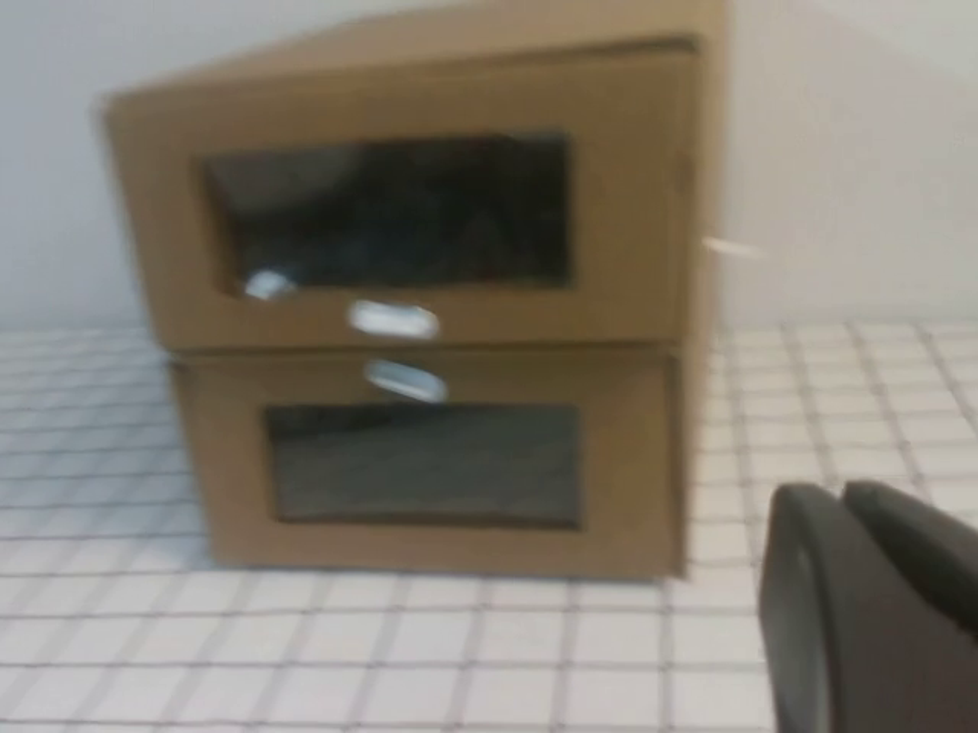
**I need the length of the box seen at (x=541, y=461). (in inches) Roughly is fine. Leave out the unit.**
11

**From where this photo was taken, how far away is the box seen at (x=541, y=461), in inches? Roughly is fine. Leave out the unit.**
19

